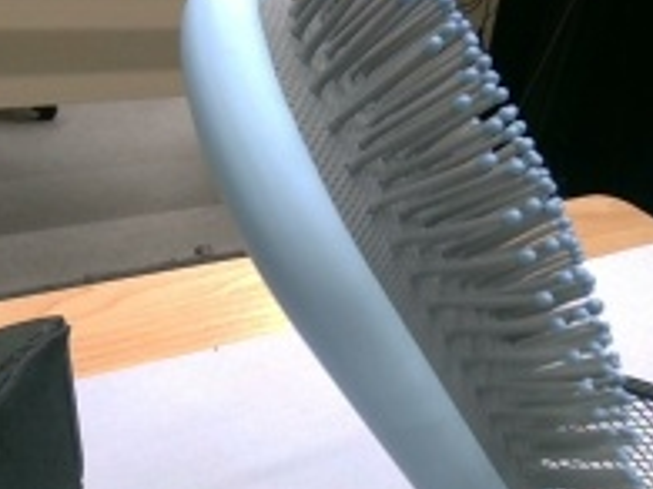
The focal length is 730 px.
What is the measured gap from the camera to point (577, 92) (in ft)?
4.516

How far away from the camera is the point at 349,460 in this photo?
28.9cm

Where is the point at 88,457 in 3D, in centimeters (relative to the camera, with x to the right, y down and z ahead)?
(-9.0, 8.1, 27.4)

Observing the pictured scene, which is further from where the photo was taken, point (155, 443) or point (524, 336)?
point (155, 443)

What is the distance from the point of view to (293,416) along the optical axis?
306 mm

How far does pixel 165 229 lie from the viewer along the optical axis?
1602 mm

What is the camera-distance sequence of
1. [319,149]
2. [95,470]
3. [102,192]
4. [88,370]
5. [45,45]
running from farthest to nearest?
[102,192] → [45,45] → [88,370] → [95,470] → [319,149]

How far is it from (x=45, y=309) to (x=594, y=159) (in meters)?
1.305

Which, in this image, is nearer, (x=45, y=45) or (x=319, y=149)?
(x=319, y=149)

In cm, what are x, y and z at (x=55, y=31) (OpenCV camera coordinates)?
(-45.1, -35.2, 125.0)

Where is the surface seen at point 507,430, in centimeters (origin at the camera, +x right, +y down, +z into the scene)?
(2.9, 3.0, 11.4)

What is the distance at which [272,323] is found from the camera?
1.273 ft

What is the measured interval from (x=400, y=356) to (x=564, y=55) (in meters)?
1.331

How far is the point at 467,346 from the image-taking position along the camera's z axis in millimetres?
108

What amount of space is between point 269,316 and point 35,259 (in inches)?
46.61

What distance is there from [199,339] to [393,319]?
0.284 metres

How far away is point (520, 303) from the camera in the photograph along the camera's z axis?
0.346 ft

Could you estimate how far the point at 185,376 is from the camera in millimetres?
319

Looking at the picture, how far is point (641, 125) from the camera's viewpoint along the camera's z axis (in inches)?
55.89

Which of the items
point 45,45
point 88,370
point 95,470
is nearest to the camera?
point 95,470

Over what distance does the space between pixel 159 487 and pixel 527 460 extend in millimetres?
184

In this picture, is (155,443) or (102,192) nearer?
(155,443)
